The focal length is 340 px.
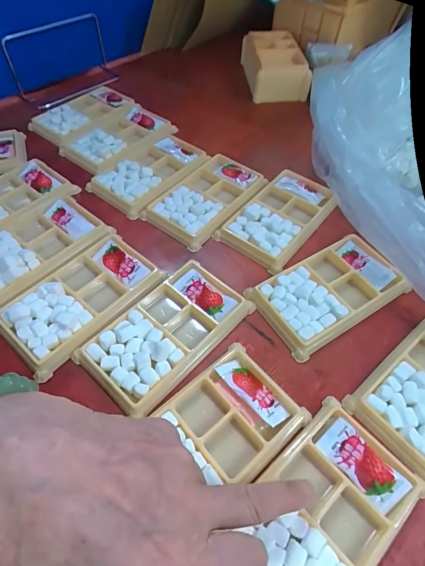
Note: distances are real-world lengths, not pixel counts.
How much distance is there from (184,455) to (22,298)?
21.0 centimetres

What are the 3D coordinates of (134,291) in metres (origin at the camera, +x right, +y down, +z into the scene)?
(-0.069, 0.007, 0.303)

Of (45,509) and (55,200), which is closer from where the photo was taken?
(45,509)

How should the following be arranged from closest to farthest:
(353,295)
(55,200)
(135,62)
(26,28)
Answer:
(353,295) < (55,200) < (26,28) < (135,62)

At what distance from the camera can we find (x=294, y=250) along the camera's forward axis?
1.126 feet

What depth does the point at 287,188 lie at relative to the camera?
0.388 meters

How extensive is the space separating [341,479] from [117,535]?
15.1 cm

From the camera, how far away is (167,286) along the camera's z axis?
30.7cm

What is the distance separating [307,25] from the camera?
0.585 m

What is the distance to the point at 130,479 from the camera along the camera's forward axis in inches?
5.83

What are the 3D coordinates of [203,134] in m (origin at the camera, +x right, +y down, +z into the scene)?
(-0.012, -0.199, 0.460)

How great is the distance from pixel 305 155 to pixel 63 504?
0.447 metres

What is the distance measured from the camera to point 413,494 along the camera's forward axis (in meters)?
0.218

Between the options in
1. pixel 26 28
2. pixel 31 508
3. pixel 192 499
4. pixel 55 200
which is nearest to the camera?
pixel 31 508

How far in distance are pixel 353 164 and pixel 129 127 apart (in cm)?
30.0

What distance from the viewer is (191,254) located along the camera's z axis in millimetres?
345

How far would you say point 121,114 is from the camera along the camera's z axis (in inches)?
18.92

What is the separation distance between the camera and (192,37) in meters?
0.598

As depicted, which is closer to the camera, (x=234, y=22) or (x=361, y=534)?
(x=361, y=534)

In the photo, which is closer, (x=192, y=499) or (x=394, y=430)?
(x=192, y=499)

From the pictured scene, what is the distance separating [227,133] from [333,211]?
181mm

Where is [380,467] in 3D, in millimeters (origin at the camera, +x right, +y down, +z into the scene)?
(109, 120, 223)

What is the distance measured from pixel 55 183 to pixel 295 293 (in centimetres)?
29.4
